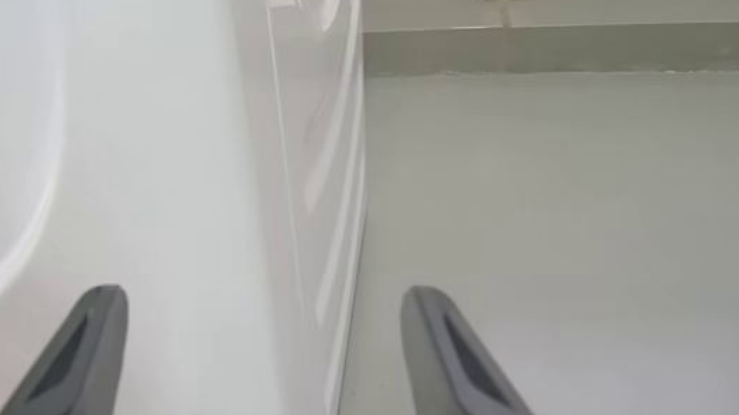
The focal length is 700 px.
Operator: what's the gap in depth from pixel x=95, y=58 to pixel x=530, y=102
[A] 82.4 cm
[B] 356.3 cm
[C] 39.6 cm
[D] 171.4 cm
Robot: A
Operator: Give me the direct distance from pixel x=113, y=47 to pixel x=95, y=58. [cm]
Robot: 1.0 cm
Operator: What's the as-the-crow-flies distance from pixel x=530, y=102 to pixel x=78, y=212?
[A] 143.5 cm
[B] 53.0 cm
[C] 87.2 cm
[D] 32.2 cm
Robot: C
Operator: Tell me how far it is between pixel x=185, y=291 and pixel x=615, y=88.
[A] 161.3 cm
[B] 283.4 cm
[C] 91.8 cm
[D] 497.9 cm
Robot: C
